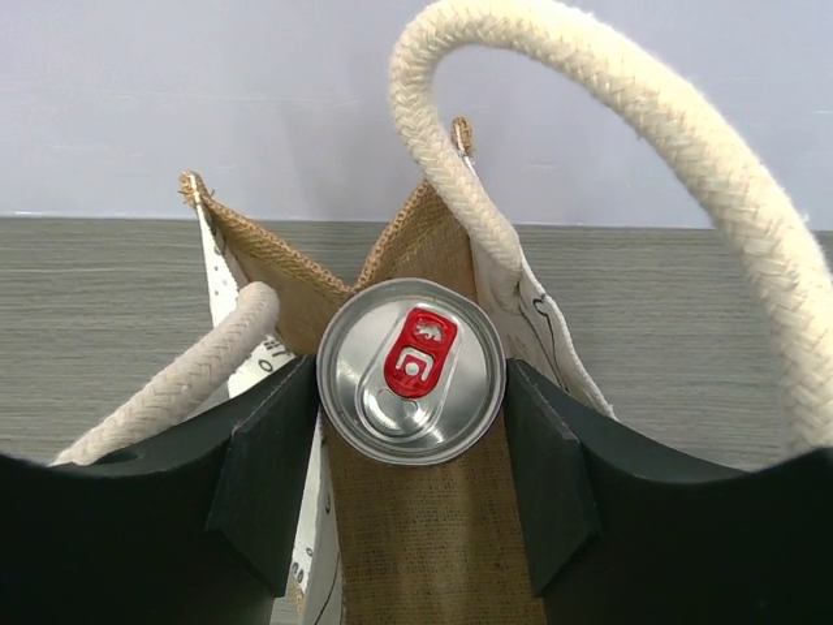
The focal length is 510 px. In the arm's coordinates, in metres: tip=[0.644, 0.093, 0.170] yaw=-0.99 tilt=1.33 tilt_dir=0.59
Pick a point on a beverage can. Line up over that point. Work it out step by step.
Beverage can: at (410, 369)
Spot straight below the gripper: (408, 373)
Offset right in the picture ≈ 0.002 m
Offset up in the picture ≈ -0.002 m
Picture right, in the arm's axes = (cos(yaw), sin(yaw)) = (cos(-0.99), sin(-0.99)) = (0.549, -0.836)
Picture up, in the arm's axes = (-sin(yaw), cos(yaw)) = (0.836, 0.549)
Move = offset right · picture right + offset up · picture up = 0.002 · (0.549, -0.836) + (-0.002) · (0.836, 0.549) = (-0.001, -0.003) m
Goal = tip + move = (0.644, 0.093) + (-0.001, -0.003) = (0.643, 0.090) m
Distance to move = √((-0.001)² + (-0.003)²) = 0.003 m
Lined up to begin with (within 0.02 m)? 0.003 < 0.02, so yes
